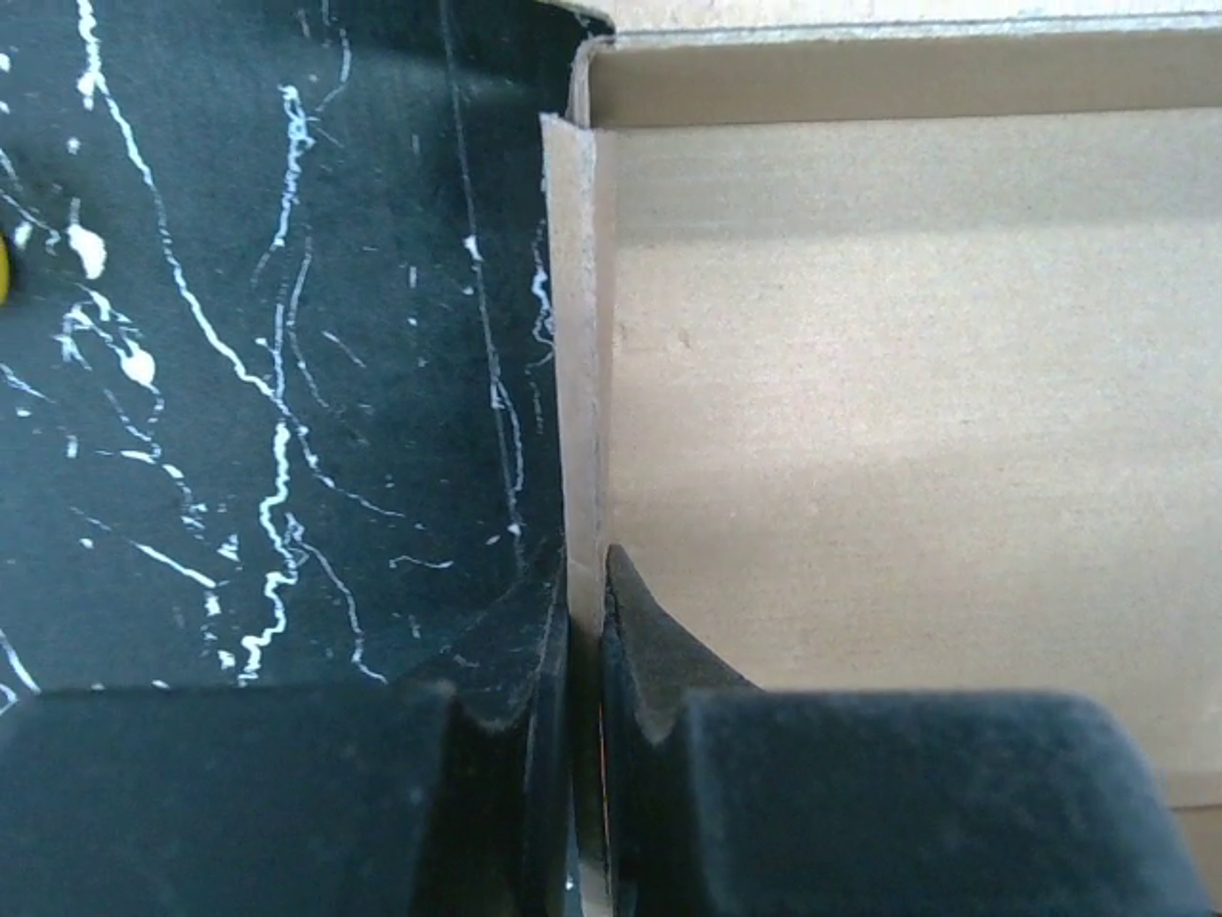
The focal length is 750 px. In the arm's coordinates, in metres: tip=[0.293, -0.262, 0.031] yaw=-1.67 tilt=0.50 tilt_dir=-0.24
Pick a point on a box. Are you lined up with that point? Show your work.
Box: at (888, 272)
Where the gripper would land: (584, 530)
Gap right in the picture ≈ 0.058 m
Gap up in the picture ≈ 0.054 m
Picture right, in the arm's axes = (cos(yaw), sin(yaw)) = (cos(-1.67), sin(-1.67)) = (-0.099, -0.995)
Picture up, in the arm's axes = (-sin(yaw), cos(yaw)) = (0.995, -0.099)
Move = gap right · picture right + gap up · picture up = 0.058 · (-0.099, -0.995) + 0.054 · (0.995, -0.099) = (0.048, -0.063) m
New position = tip + move = (0.293, -0.262) + (0.048, -0.063) = (0.341, -0.325) m
Length of the move = √(0.048² + (-0.063)²) = 0.079 m
Lined up (within 0.02 m)? 0.079 ≥ 0.02, so no
